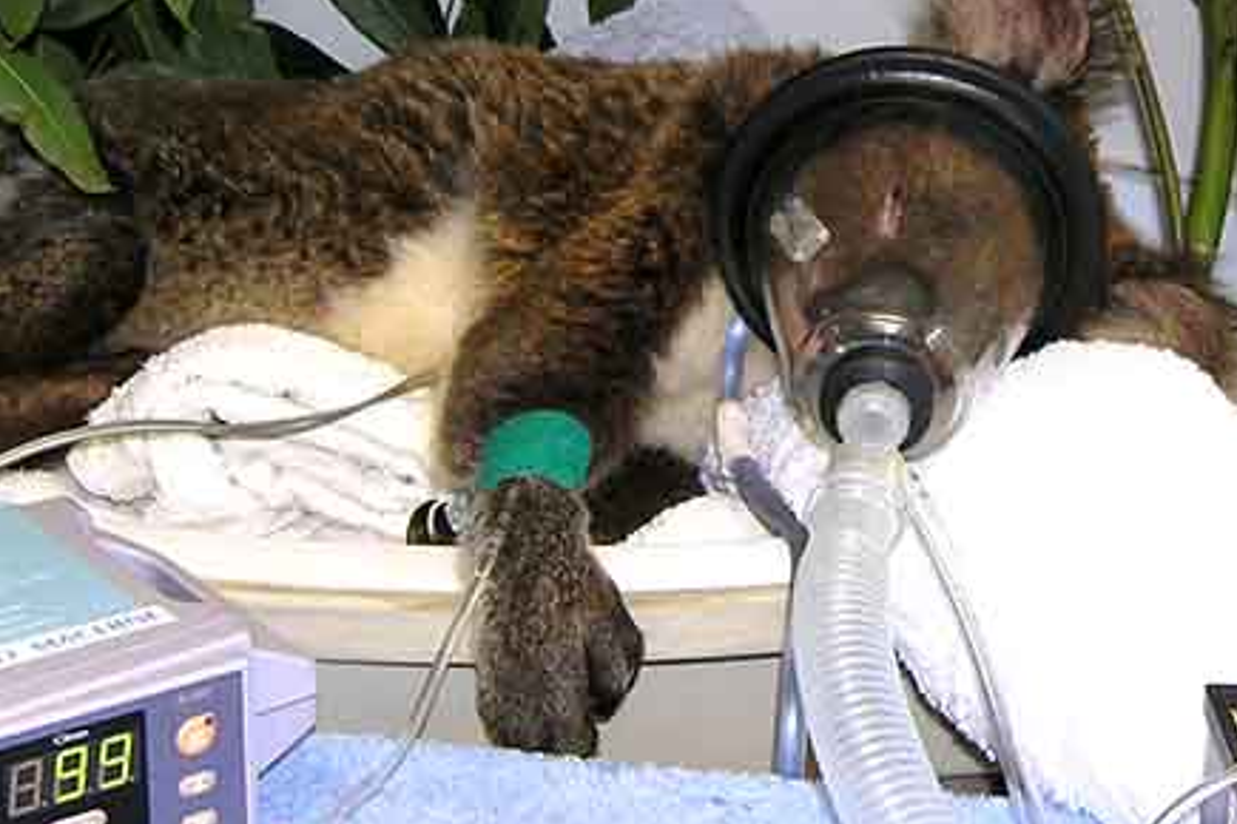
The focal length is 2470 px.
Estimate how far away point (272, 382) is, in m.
1.498
